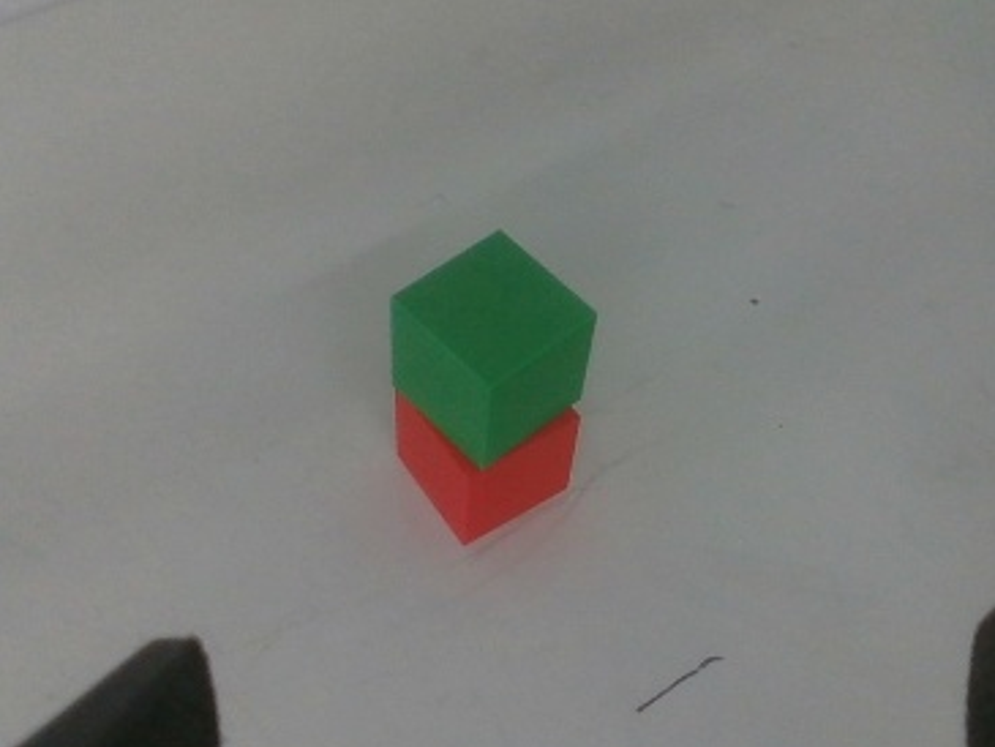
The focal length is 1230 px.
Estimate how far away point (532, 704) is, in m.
0.450
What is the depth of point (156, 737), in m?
0.101
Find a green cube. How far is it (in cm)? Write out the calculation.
Position in the image: (494, 328)
Edges: (424, 279), (557, 412)
Size in the image = sqrt((557 - 424)**2 + (412 - 279)**2) = 188 px
Physical size ~ 6.9 cm
Distance from the camera = focal length * physical size / size in the image = 1230 * 6.9 / 188 = 45.1 cm
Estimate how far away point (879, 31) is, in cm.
69.1
